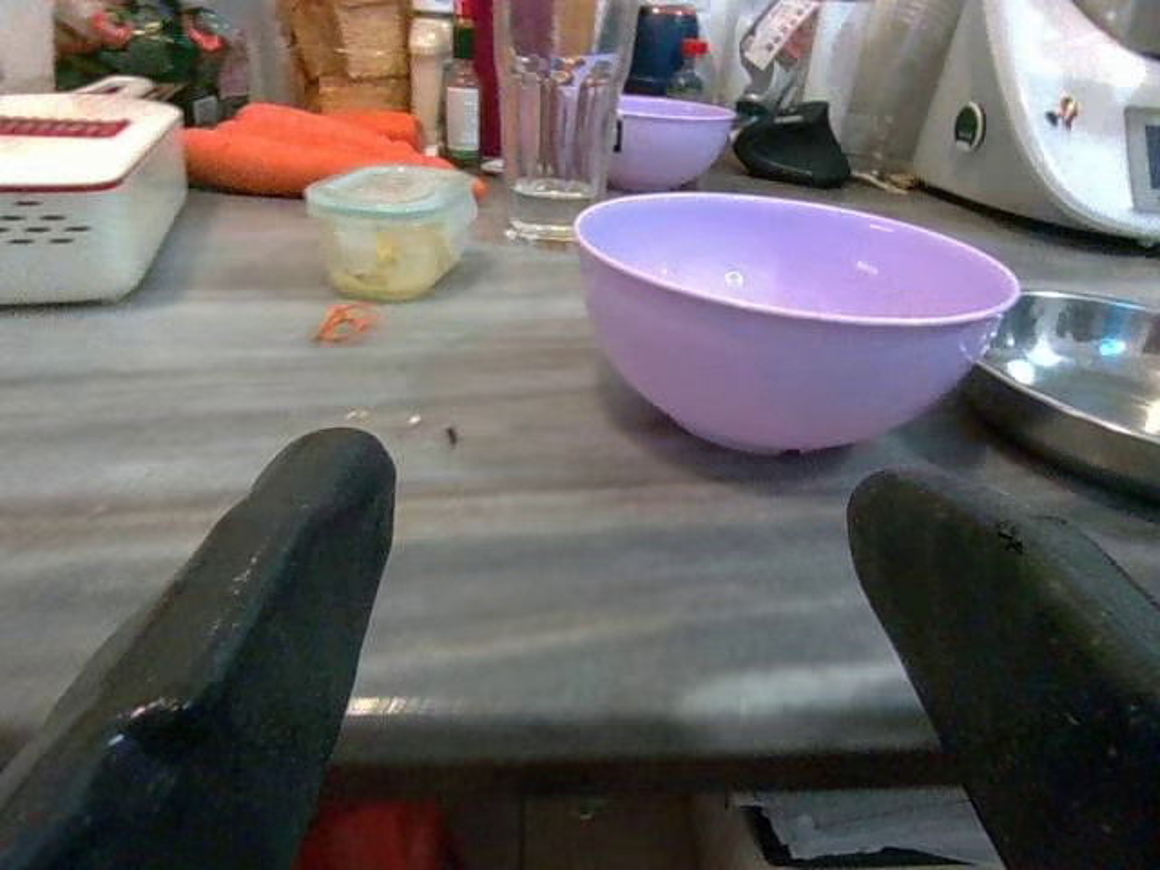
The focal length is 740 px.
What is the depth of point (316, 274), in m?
0.364
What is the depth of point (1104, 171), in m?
0.523
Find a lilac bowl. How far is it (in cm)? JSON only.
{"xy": [789, 321], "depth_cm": 18.7}
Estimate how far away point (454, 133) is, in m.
0.624
